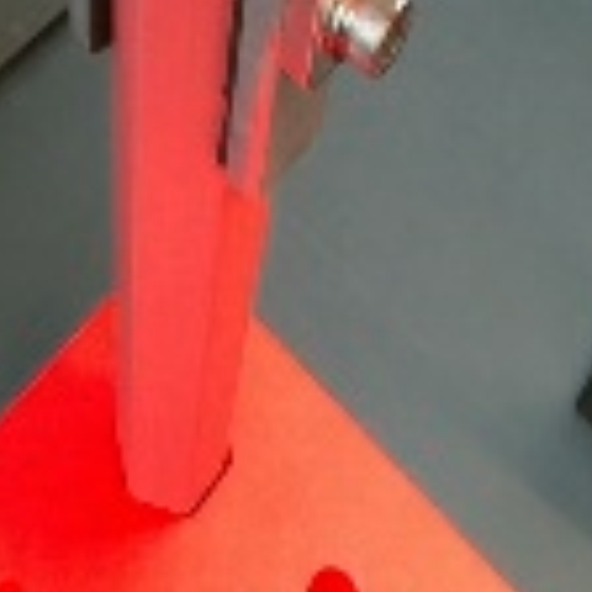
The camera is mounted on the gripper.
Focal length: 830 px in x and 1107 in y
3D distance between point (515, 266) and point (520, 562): 9.6 cm
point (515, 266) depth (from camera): 36.5 cm
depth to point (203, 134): 13.8 cm
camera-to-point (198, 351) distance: 17.9 cm
